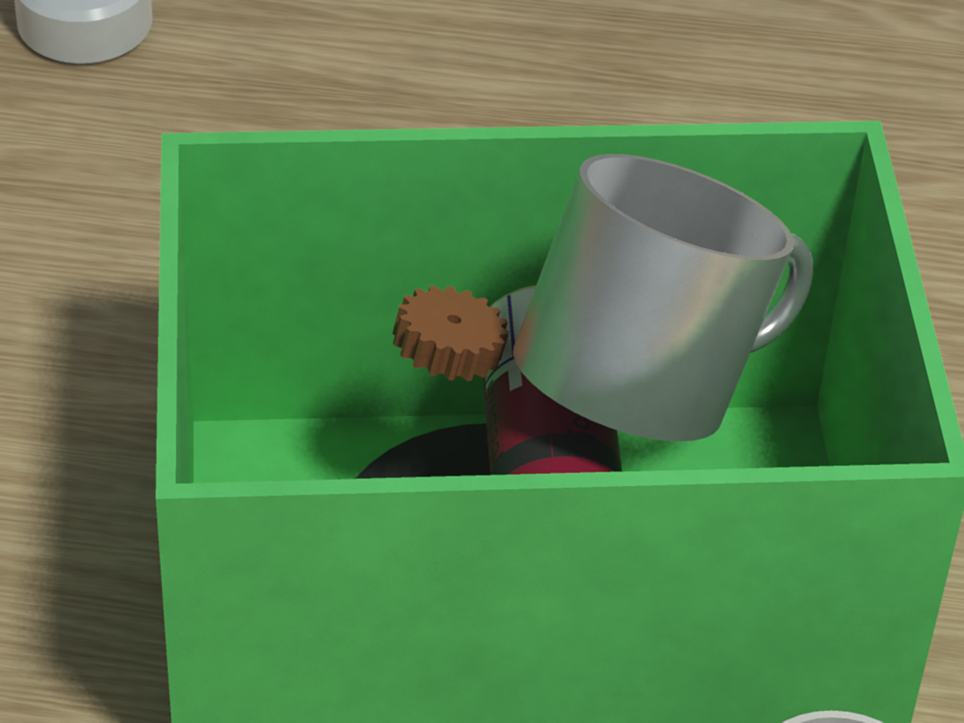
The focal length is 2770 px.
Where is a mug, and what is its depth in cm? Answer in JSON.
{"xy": [657, 297], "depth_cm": 104.0}
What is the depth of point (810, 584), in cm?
106.3
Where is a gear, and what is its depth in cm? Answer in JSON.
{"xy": [450, 332], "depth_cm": 111.5}
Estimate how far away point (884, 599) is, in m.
1.072
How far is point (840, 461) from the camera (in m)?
1.226
